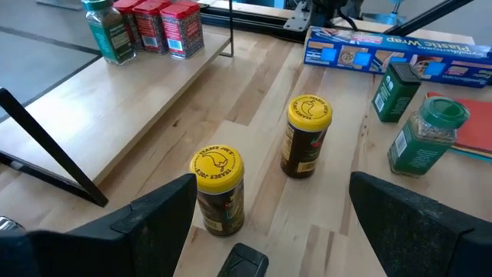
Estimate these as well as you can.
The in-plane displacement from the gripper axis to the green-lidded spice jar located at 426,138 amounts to 20 cm right and 4 cm down.
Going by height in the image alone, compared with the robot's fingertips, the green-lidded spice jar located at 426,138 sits higher.
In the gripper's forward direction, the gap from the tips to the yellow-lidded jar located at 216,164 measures 10 cm.
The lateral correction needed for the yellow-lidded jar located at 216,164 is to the left.
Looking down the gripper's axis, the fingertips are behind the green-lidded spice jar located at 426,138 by 18 cm.
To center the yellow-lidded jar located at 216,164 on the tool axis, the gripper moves 4 cm left and 4 cm down.
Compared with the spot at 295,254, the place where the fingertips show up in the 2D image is higher.
